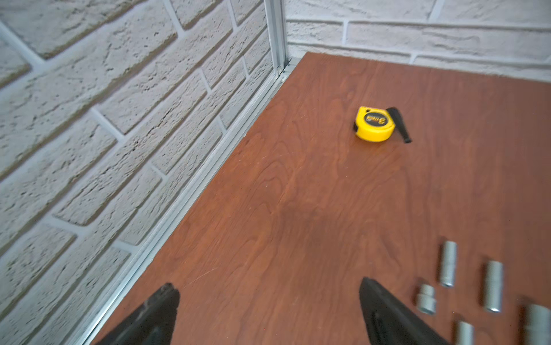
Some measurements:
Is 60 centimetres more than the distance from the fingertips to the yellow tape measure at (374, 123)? yep
